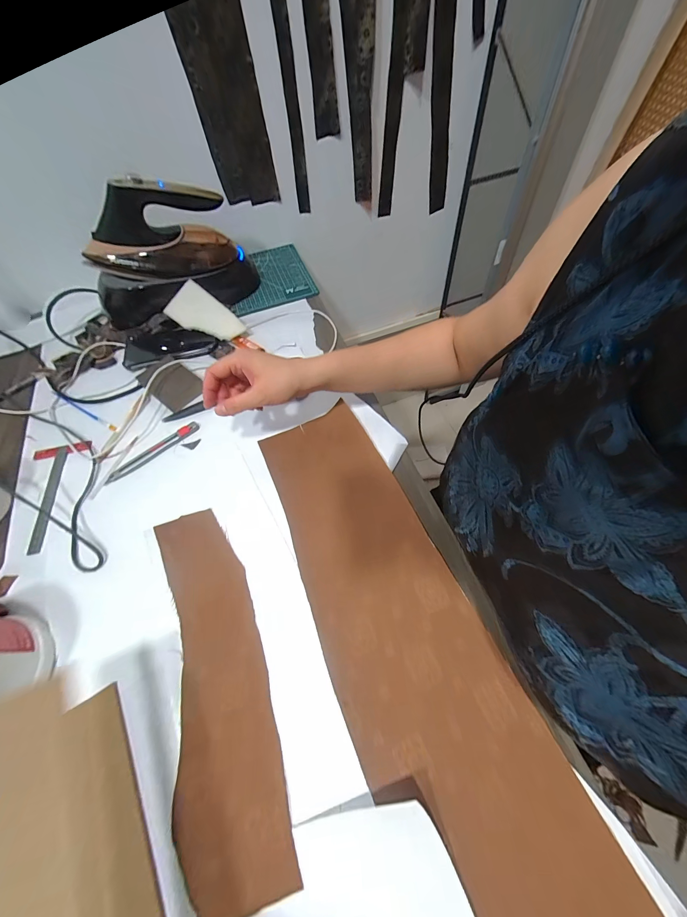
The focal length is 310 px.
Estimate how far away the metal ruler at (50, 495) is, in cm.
45.6
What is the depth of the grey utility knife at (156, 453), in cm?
47.7
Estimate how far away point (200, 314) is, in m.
0.585
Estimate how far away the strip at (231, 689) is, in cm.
32.9
